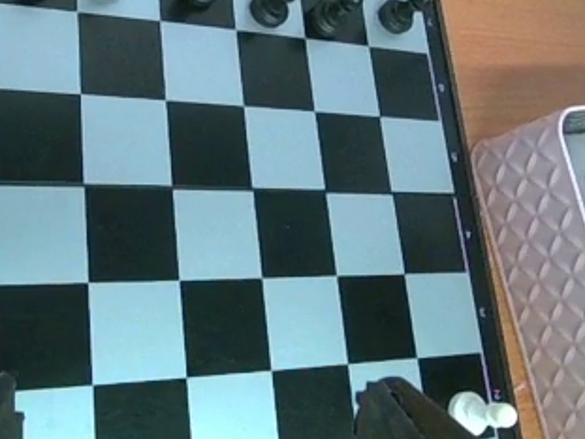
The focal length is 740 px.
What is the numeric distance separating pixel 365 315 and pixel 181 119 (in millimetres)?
100

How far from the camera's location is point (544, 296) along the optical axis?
327 millimetres

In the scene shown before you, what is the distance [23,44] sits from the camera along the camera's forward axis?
0.777 ft

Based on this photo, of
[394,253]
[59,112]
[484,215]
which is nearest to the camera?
[59,112]

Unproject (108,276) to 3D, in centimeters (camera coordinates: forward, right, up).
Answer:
(23.6, -6.0, -1.8)

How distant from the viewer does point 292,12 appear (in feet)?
0.977

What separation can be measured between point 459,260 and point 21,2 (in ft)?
0.651

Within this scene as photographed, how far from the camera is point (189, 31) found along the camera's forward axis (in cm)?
27.1

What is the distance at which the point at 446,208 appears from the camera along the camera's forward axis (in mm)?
317

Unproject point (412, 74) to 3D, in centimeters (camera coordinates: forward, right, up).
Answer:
(32.5, 5.1, 6.3)

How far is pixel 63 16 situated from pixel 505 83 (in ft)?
0.739

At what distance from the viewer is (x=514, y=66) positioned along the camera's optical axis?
1.253 feet

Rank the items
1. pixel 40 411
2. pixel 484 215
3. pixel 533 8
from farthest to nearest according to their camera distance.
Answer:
pixel 533 8
pixel 484 215
pixel 40 411

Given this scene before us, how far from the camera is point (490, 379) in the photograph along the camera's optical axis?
307mm

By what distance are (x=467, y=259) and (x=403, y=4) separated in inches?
4.32

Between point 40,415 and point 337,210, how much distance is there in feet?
0.433

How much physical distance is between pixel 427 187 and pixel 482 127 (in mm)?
66

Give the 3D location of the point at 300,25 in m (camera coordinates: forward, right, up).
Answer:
(0.298, 0.003, 0.079)

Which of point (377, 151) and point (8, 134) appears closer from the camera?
point (8, 134)

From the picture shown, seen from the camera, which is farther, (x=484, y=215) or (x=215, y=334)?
(x=484, y=215)

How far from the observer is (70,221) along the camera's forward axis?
233 millimetres

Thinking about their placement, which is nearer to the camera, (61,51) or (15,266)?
(15,266)

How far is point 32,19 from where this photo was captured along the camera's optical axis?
0.240 meters
